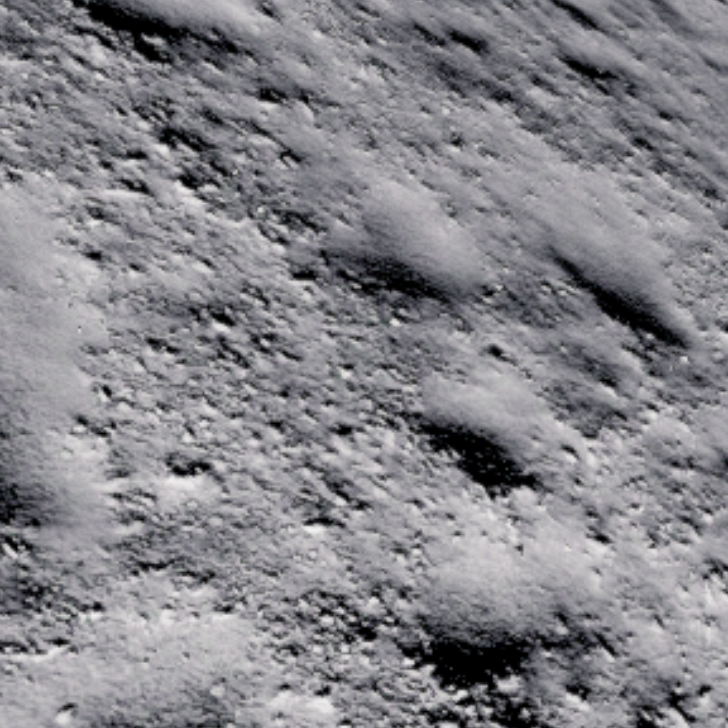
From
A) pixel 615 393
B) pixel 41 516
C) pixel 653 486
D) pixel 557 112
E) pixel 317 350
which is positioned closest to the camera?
pixel 41 516

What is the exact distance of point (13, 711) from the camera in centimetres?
272

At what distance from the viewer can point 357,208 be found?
487 centimetres

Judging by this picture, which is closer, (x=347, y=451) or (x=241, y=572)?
(x=241, y=572)

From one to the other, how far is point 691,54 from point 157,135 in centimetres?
665

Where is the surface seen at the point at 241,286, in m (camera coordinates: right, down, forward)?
(-0.58, -0.37, 4.16)

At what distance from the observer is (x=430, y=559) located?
3.60 m

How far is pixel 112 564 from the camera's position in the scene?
3108mm

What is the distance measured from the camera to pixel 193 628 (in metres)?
3.07

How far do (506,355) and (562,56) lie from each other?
3981mm

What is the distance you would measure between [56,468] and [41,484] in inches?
3.2

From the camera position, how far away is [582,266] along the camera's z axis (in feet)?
17.8

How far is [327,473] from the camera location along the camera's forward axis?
3673 mm

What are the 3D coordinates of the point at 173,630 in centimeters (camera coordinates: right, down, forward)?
(-68, 99, 304)

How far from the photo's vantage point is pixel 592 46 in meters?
7.76

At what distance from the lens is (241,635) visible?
10.2 ft

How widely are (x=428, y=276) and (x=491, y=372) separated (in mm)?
704

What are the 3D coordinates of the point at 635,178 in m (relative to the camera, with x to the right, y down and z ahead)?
(2.24, -1.51, 6.48)

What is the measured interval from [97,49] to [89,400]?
7.73ft

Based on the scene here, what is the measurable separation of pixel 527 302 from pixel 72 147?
2608 millimetres

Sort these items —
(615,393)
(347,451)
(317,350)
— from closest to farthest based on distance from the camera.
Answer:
(347,451)
(317,350)
(615,393)

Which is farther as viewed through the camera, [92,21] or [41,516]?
[92,21]
